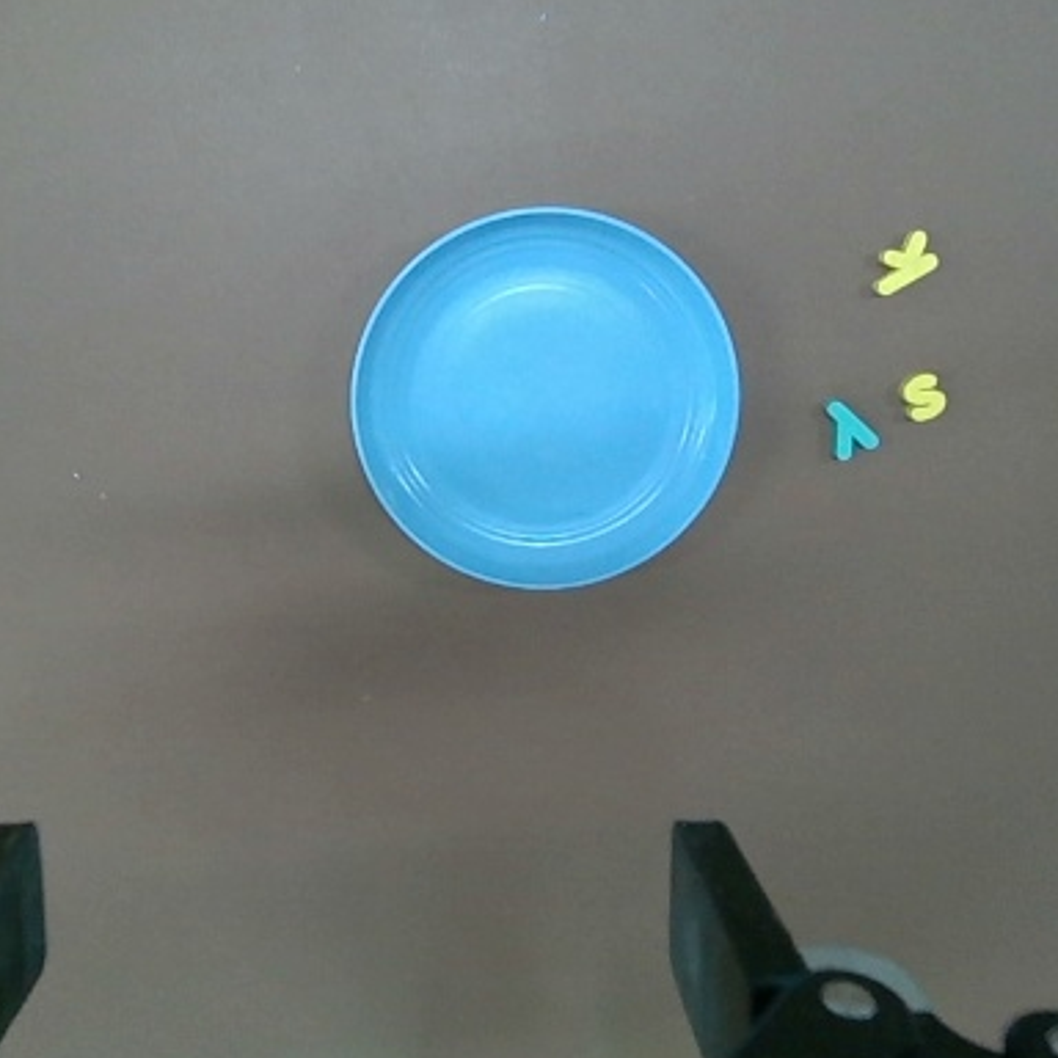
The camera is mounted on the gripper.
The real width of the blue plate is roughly 19.6 cm.
